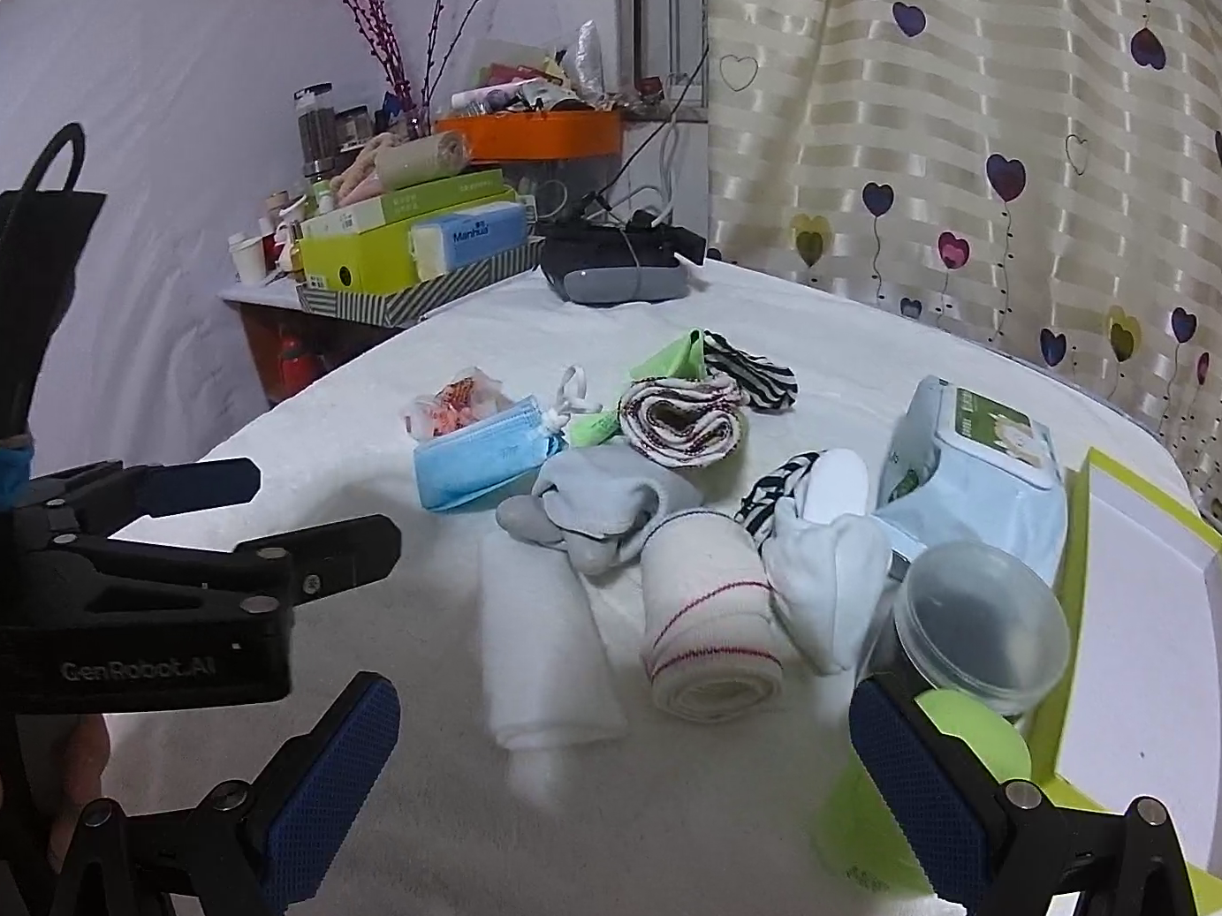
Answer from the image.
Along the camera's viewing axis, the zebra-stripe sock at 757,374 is 32.5 centimetres out.
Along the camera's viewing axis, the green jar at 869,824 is 12.0 centimetres out.
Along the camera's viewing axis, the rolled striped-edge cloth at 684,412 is 22.9 centimetres out.
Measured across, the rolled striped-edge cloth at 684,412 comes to 5.3 centimetres.
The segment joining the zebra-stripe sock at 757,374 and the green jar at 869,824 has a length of 27.1 centimetres.
